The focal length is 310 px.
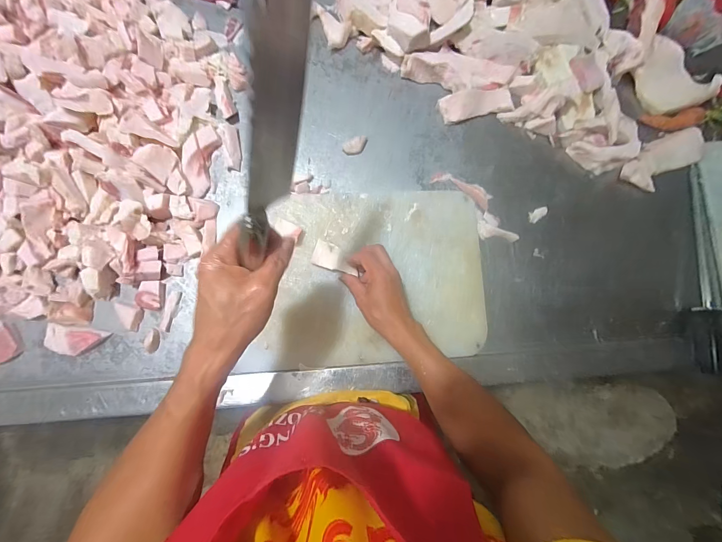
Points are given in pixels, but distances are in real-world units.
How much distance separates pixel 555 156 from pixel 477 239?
0.832 ft

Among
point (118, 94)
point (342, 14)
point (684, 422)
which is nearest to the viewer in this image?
point (118, 94)

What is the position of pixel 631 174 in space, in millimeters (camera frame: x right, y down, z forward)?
(519, -185, 600)

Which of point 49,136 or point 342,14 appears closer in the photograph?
point 49,136

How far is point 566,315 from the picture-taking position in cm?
59.1

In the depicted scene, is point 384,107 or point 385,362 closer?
point 385,362

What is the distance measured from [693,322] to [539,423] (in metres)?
0.949

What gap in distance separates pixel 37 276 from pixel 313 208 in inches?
17.46

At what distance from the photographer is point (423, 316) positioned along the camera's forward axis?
0.540 metres

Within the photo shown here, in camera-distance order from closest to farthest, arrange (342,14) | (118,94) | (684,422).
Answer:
(118,94) → (342,14) → (684,422)

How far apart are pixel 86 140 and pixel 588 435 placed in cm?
195.0

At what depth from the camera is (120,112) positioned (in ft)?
1.641

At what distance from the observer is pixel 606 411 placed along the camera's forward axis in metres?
1.393

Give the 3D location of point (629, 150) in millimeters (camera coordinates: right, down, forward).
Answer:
(527, -236, 614)

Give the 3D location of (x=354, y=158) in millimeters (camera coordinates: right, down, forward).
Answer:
(-13, -208, 580)

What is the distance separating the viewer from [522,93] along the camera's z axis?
61.7cm

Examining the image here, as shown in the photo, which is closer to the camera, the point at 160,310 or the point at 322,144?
the point at 160,310

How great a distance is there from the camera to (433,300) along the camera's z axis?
0.544 metres

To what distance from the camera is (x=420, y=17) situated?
0.526 m

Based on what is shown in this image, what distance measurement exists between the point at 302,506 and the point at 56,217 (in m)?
0.569

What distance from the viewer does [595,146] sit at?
601 millimetres

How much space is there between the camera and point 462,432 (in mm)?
378

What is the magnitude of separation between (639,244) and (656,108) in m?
0.284
